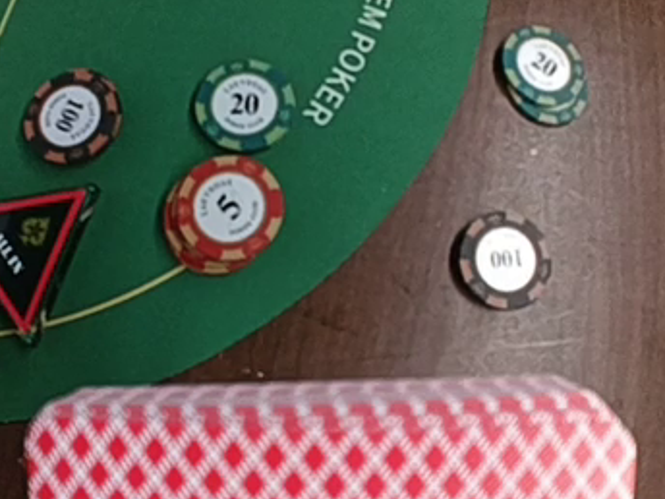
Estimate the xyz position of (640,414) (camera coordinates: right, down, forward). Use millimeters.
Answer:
(136, 71, 258)

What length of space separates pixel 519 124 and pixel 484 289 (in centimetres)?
7.6

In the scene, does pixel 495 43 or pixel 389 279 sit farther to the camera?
pixel 495 43

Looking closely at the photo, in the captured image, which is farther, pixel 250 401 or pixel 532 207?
pixel 532 207

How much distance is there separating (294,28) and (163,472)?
0.244 meters

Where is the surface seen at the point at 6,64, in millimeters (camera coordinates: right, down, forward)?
(-144, -84, 258)

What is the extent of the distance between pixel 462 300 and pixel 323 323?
57 millimetres

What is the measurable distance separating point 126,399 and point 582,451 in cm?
4.6

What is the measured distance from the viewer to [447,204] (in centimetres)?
26.6

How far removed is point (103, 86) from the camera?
9.85 inches

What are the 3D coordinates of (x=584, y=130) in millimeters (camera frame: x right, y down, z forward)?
(114, -55, 278)

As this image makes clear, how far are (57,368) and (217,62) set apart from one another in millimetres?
142

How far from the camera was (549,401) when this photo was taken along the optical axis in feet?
0.200

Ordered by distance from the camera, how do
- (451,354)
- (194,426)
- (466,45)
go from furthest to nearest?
1. (466,45)
2. (451,354)
3. (194,426)

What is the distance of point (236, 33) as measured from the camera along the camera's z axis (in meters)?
0.268

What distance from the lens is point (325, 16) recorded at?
273mm

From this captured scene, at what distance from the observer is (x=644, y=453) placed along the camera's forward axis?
0.838ft

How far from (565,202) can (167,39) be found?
186 mm

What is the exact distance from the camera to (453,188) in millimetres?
267

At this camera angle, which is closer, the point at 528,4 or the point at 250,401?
the point at 250,401

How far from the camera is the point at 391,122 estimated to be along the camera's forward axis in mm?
267

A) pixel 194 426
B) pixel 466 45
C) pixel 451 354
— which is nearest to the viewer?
pixel 194 426

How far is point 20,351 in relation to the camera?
0.782 feet
